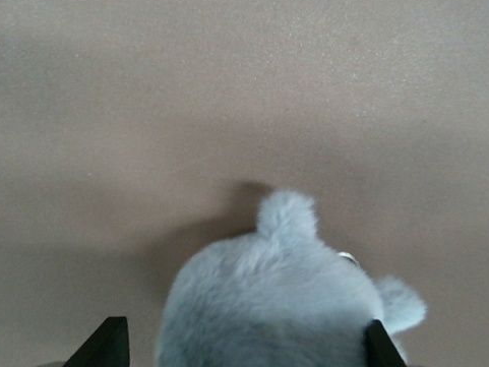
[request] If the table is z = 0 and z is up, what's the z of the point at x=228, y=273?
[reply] Its height is 2.8 centimeters.
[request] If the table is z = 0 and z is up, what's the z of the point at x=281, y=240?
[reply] It's 1.9 centimeters up.
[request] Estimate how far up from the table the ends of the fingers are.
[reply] The tips are 1.8 centimeters up.
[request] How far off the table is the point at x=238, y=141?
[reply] It's 0.0 centimeters up.
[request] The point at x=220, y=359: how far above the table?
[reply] It's 4.7 centimeters up.
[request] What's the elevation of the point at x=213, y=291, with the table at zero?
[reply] Its height is 3.2 centimeters.
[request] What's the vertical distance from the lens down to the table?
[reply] The camera is at 15.6 centimeters.
